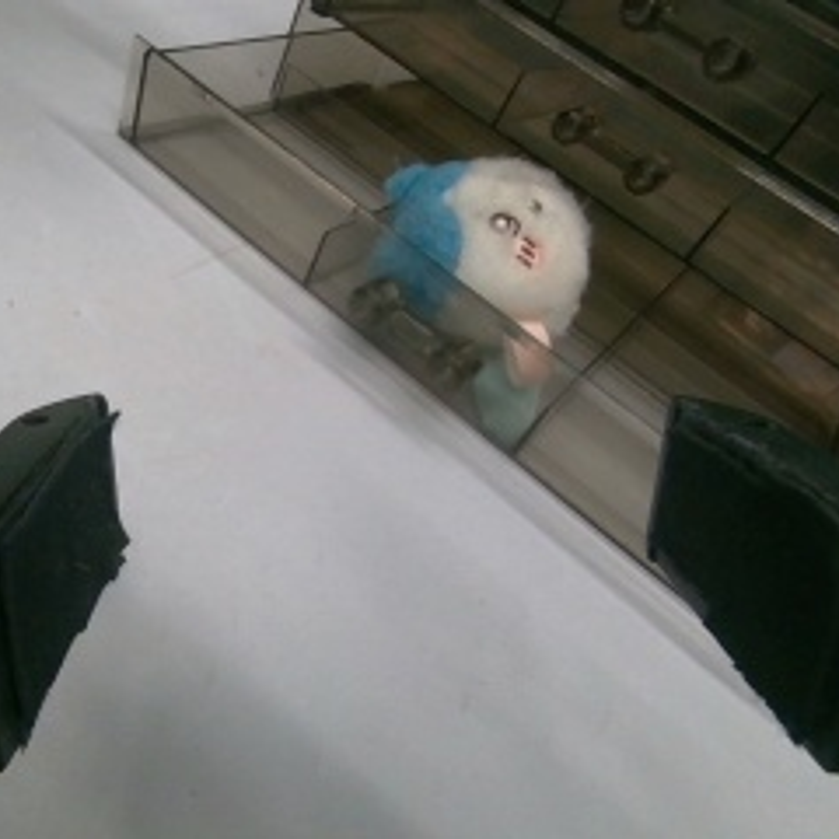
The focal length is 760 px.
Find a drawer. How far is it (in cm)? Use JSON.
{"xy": [599, 131], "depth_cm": 21.8}
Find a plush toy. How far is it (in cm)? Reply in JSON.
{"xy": [491, 228], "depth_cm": 19.1}
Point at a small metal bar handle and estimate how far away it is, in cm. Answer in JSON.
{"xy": [648, 166], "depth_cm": 21.4}
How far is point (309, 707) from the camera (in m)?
0.128
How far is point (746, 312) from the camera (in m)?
0.216
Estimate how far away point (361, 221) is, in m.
0.190
